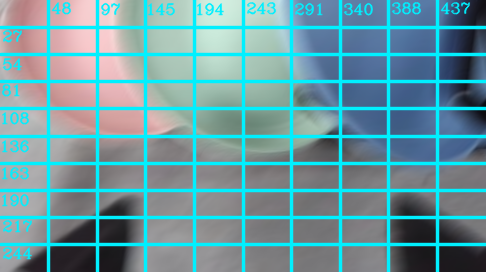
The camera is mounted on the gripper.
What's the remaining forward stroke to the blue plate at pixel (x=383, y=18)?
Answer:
246 mm
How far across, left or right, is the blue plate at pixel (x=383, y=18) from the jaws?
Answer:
Right: 78 mm
